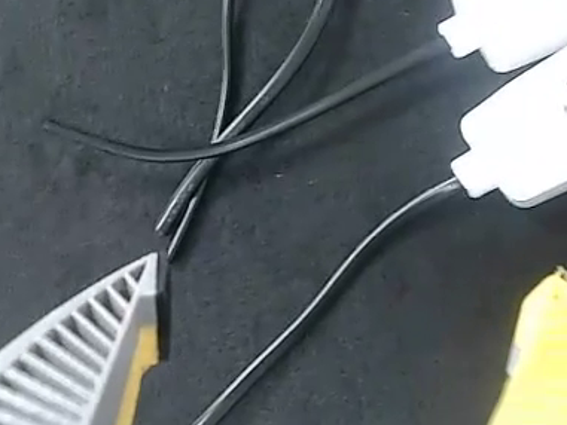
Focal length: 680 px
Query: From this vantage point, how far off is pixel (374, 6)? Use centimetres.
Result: 22.0 centimetres.
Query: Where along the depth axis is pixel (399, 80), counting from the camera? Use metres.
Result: 0.214 metres.
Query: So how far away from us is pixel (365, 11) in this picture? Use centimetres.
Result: 22.0 centimetres.
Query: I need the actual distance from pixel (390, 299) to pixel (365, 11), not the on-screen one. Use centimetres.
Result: 9.2 centimetres.
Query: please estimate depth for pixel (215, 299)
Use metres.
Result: 0.219 metres.
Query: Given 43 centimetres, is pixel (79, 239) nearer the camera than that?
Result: Yes.
